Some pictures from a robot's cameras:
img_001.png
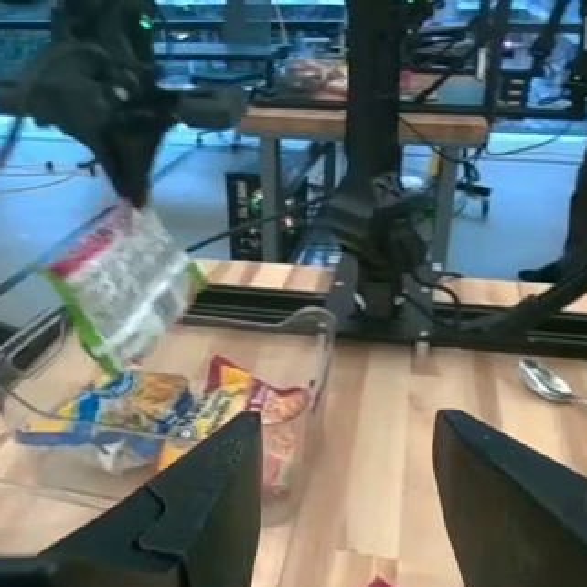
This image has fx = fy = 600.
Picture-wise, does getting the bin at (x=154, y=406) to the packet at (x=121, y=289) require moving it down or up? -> up
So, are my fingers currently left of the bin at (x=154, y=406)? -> no
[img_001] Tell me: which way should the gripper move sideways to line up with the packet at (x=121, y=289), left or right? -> left
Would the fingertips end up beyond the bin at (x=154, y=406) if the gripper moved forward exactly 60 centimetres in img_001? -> yes
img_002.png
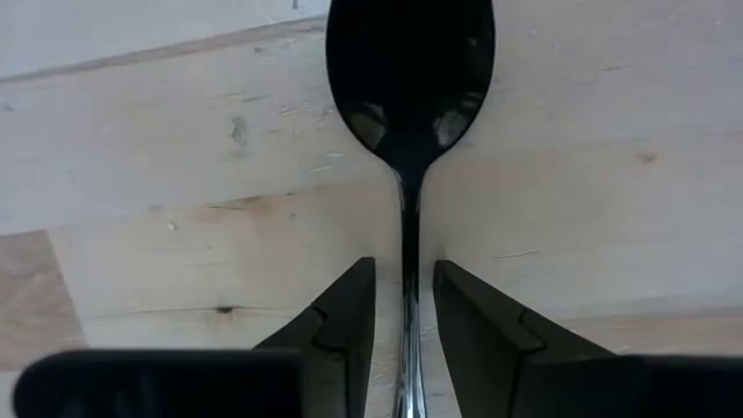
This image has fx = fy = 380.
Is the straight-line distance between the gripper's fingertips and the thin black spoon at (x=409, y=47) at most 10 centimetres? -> yes
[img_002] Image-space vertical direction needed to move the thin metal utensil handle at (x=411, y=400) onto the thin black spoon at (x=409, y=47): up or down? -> up
